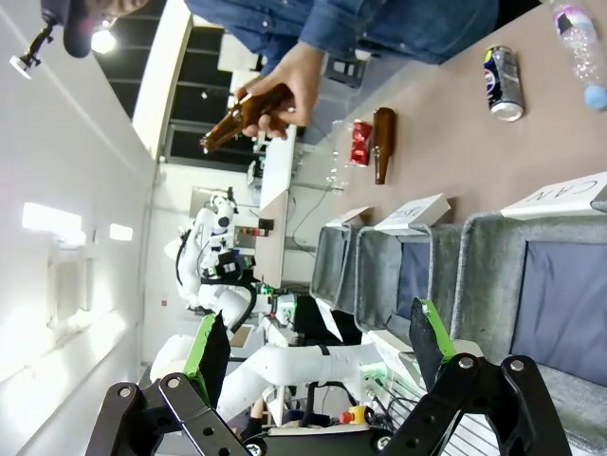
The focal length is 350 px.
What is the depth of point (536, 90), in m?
0.361
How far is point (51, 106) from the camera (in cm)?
209.3
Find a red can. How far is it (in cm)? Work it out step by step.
Location: (360, 142)
Edges: (358, 164), (363, 121)
Apparent size = sqrt((363 - 358)^2 + (164 - 121)^2) = 43 px
True size: about 10.7 cm
Depth = focal length * true size / apparent size = 350 * 10.7 / 43 = 87.1 cm
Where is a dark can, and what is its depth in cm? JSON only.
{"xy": [503, 85], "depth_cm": 38.7}
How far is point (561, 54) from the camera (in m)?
0.306
